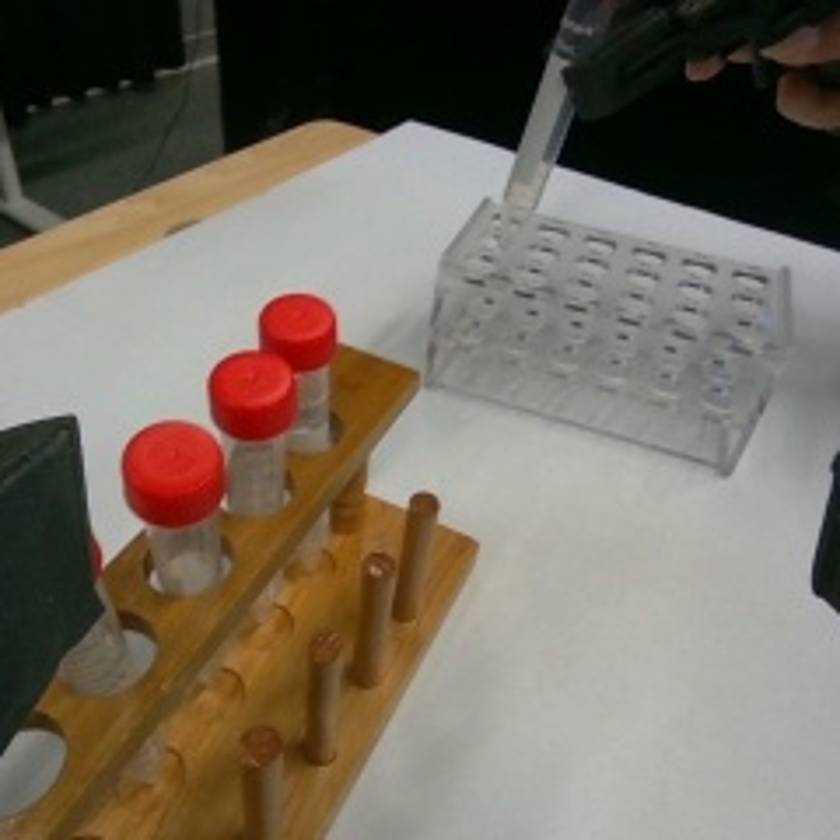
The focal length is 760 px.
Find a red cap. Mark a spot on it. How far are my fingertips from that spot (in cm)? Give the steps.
Where the fingertips would meet: at (446, 471), depth ≈ 11.4 cm
Red cap: at (173, 453), depth ≈ 15.8 cm
Forward = object depth − fingertip depth = 15.8 − 11.4 = 4.4 cm
Right of the fingertips ≈ -5.3 cm
Down from the fingertips ≈ -0.1 cm
Distance = √(forward² + right² + down²) = √(4.4² + (-5.3)² + (-0.1)²) = 6.9 cm
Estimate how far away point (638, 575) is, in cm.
30.9
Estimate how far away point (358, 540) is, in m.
0.294
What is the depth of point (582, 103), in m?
0.289
